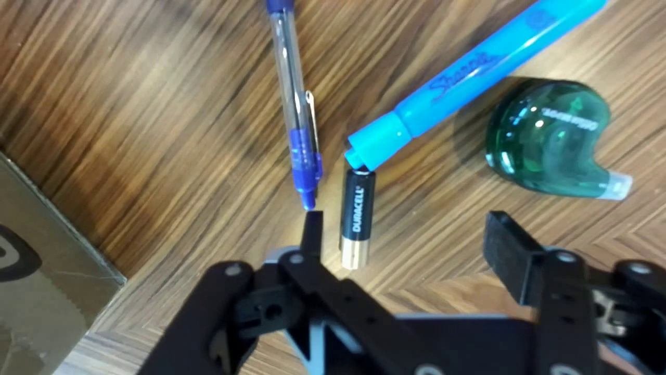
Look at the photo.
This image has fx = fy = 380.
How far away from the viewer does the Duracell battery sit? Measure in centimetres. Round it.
About 18 centimetres from the camera.
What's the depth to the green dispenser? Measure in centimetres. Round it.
Looks like 17 centimetres.
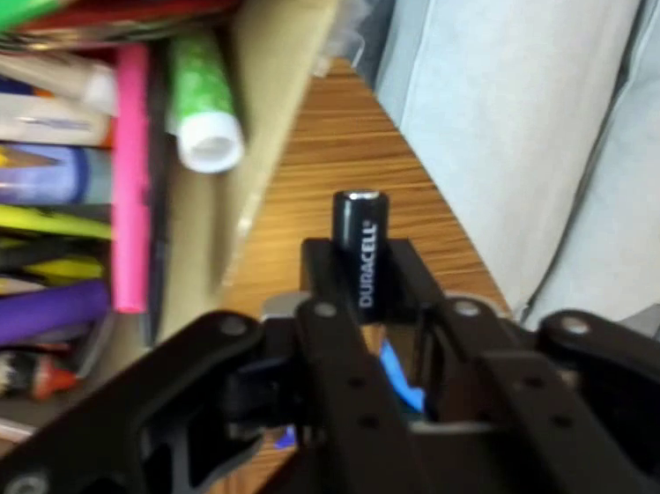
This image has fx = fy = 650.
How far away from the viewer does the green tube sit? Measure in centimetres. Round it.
About 22 centimetres from the camera.
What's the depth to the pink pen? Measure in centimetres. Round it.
Looks like 21 centimetres.
